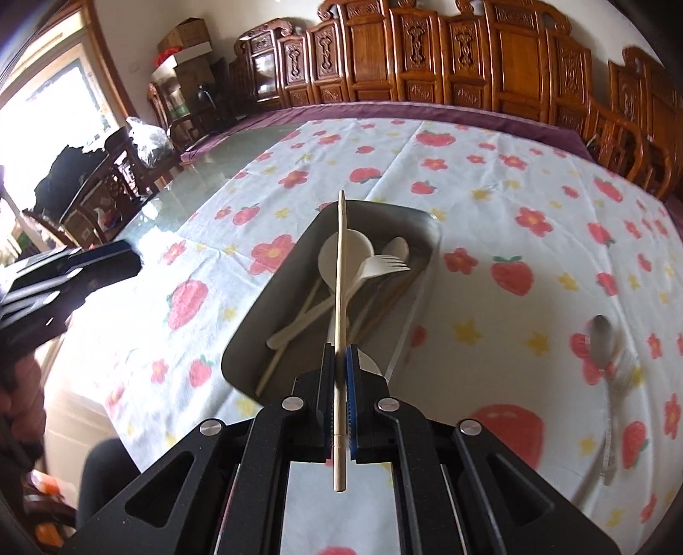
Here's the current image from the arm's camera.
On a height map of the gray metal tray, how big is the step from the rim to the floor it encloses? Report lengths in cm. ~5.0 centimetres
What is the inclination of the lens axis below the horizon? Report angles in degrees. ~50 degrees
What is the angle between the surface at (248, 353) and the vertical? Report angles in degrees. ~6 degrees
